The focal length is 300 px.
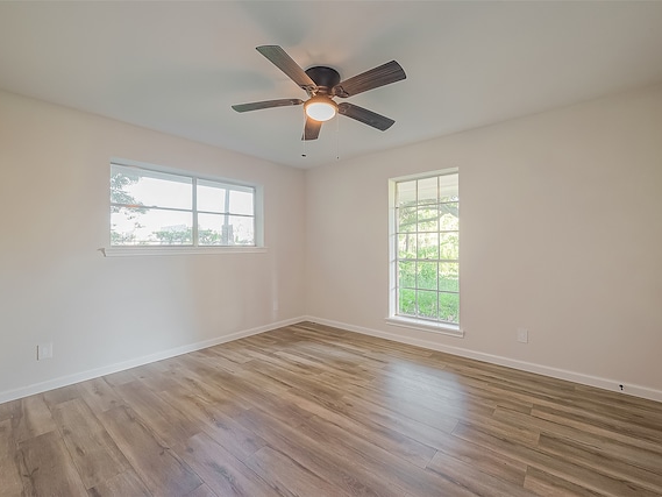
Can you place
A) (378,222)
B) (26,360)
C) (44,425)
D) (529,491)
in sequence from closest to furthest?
(529,491) < (44,425) < (26,360) < (378,222)

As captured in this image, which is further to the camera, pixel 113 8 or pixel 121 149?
pixel 121 149

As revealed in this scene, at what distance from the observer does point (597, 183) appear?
2.63 metres

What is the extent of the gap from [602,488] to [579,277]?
1.74 metres

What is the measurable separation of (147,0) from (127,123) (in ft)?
6.20

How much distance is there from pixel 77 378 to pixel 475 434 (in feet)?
11.0

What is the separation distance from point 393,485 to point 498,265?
2391 millimetres

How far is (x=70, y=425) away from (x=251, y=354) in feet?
5.42

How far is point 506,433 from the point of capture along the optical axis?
6.47ft

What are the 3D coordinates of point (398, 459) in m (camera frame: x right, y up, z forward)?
(0.39, -1.22, 1.74)

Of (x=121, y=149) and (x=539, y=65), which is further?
(x=121, y=149)

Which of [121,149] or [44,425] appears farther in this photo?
[121,149]

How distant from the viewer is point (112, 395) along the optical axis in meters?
2.51

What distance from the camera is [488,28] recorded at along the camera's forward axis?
178 cm

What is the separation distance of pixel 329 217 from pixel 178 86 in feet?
8.83

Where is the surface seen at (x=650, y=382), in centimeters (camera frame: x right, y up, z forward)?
(258, -108, 244)

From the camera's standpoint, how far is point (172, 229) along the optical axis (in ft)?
11.6

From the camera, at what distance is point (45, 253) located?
8.54 feet

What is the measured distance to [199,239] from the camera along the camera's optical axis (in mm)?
3786

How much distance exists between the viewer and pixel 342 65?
210 centimetres

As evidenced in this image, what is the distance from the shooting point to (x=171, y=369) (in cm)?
303

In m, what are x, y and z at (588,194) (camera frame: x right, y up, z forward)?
(2.27, 0.47, 2.67)

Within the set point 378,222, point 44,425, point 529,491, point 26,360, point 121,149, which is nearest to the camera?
point 529,491
